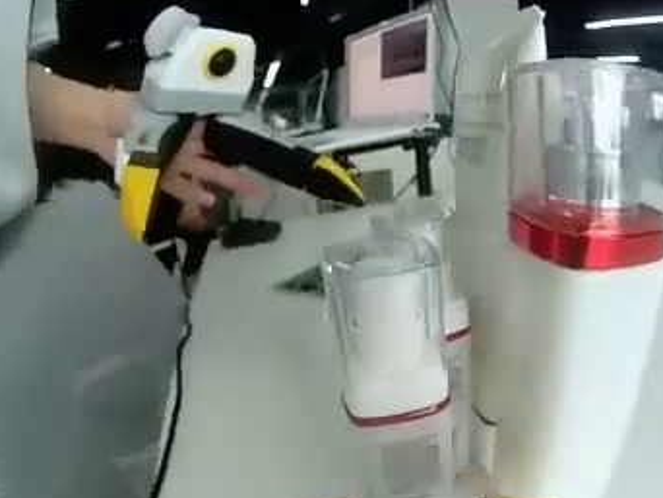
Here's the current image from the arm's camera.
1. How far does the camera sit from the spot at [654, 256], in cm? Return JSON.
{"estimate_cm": 7.6}
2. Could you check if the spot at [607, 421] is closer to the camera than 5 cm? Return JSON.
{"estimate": false}
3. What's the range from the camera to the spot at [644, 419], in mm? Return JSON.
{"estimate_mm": 158}
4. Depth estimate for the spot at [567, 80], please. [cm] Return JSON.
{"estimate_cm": 8.0}
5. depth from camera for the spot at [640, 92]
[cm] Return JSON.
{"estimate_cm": 7.0}
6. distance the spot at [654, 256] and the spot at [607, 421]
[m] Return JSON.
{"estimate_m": 0.050}
